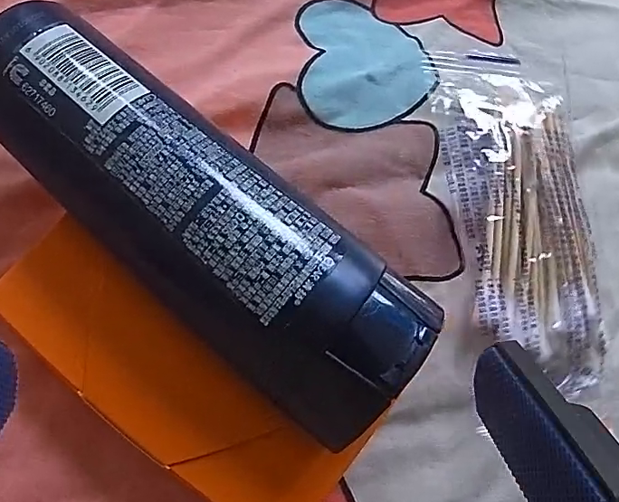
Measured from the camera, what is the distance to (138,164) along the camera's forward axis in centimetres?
11.4

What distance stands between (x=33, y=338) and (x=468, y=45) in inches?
7.70

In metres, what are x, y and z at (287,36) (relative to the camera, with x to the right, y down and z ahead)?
(-0.007, -0.079, 0.195)

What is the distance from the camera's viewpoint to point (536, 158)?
0.639 feet

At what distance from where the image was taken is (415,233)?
18.2cm

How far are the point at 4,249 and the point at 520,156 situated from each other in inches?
7.02

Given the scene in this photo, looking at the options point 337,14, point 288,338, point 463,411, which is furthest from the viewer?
point 337,14

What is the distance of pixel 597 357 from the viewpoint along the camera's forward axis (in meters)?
0.179

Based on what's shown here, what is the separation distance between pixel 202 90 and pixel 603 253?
0.537 ft

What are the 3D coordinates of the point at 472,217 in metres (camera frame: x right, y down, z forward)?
(0.057, -0.011, 0.189)

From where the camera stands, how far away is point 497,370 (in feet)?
0.351

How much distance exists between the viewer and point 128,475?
13.8 centimetres

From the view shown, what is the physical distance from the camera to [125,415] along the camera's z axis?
12.5 centimetres

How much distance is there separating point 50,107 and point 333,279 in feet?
0.243

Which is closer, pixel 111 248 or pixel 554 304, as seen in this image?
pixel 111 248

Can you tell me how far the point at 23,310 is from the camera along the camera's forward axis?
0.415 ft

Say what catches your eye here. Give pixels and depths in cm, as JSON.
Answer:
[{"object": "orange box", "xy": [176, 389], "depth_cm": 12.9}, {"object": "dark bottle", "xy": [195, 213], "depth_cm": 11.3}]

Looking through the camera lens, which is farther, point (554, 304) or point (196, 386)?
point (554, 304)
